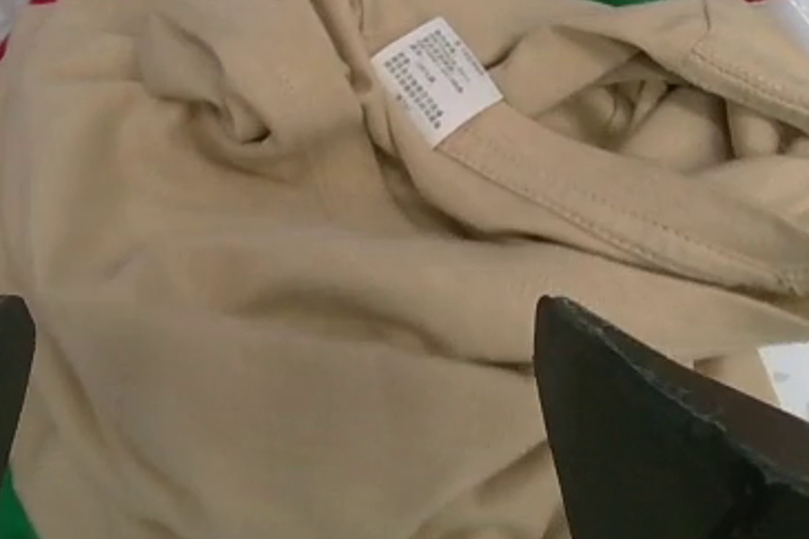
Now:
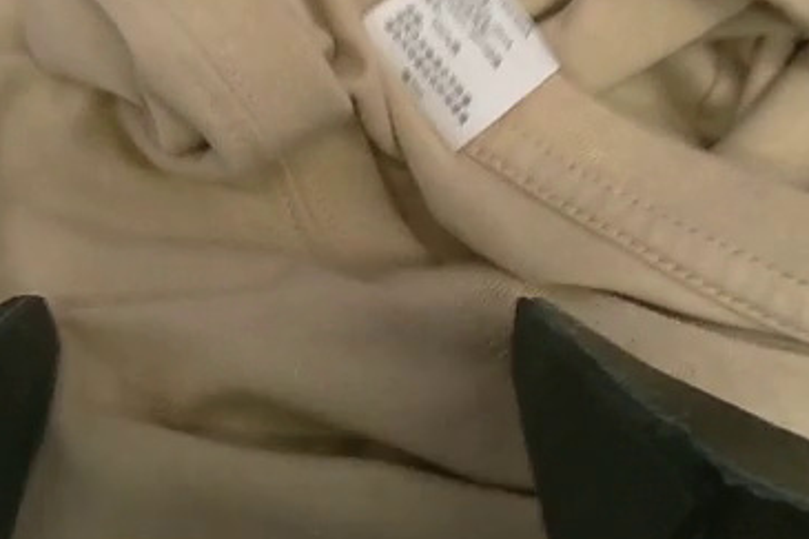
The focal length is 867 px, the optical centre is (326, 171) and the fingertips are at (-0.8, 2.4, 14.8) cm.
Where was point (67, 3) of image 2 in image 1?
[175, 43]
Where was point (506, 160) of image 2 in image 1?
[467, 155]
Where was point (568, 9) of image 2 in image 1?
[508, 60]
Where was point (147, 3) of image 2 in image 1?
[233, 39]
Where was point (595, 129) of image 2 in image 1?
[528, 135]
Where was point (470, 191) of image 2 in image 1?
[442, 173]
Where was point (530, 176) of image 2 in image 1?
[483, 164]
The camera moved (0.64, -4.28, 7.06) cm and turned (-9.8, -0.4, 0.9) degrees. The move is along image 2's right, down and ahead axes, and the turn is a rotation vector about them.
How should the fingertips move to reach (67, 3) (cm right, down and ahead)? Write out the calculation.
In image 1: (175, 43)
Lens distortion: small
With the camera's turn undone = (175, 43) rotated by (9.8, 0.4, -0.9) degrees = (172, -111)
Parallax in y = -111 - 3 = -114 px
Pixels from centre = -111 - 171 = -282 px
Depth = (focal length × move down - pixels from centre × move ahead) / parallax = (867 × (-4.28) - (-282) × 7.06) / (-114) = (-3710.76 - (-1990.92)) / (-114) = -1719.84 / (-114) = 15.1 cm
Right of the camera = (x - centre x) × depth / focal length = (67 - 326) × 15.1 / 867 = -4.5 cm
Down from the camera = (y - centre y) × depth / focal length = (3 - 171) × 15.1 / 867 = -2.9 cm
Offset = (right, down, depth) - fingertips = (-4.5, -2.9, 15.1) - (-0.8, 2.4, 14.8) = (-3.7, -5.3, 0.3) cm
Would the fingertips close on that exact spot? no
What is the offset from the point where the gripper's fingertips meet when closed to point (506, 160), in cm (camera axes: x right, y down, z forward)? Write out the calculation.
In image 1: (467, 155)
Lens distortion: small
With the camera's turn undone = (467, 155) rotated by (9.8, 0.4, -0.9) degrees = (474, 2)
Parallax in y = 2 - 160 = -158 px
Pixels from centre = 2 - 171 = -169 px
Depth = (focal length × move down - pixels from centre × move ahead) / parallax = (867 × (-4.28) - (-169) × 7.06) / (-158) = (-3710.76 - (-1193.14)) / (-158) = -2517.62 / (-158) = 15.9 cm
Right of the camera = (x - centre x) × depth / focal length = (506 - 326) × 15.9 / 867 = 3.3 cm
Down from the camera = (y - centre y) × depth / focal length = (160 - 171) × 15.9 / 867 = -0.2 cm
Offset = (right, down, depth) - fingertips = (3.3, -0.2, 15.9) - (-0.8, 2.4, 14.8) = (4.1, -2.6, 1.1) cm
Would the fingertips close on that exact spot? no
